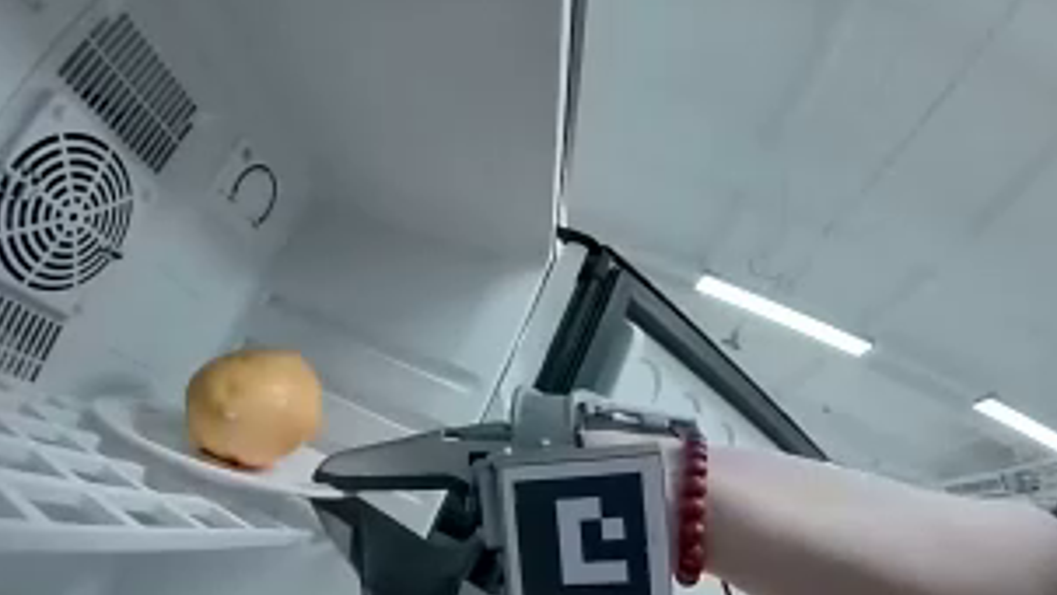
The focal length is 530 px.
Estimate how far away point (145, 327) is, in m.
0.313
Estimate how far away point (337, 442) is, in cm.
36.0
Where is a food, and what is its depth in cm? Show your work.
Location: (253, 404)
Edge pixels: (187, 409), (320, 409)
Size in the image = 320 - 187 = 133 px
Actual size ≈ 6.8 cm
Distance from the camera = focal length * actual size / size in the image = 530 * 6.8 / 133 = 27.1 cm
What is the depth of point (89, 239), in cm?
24.5
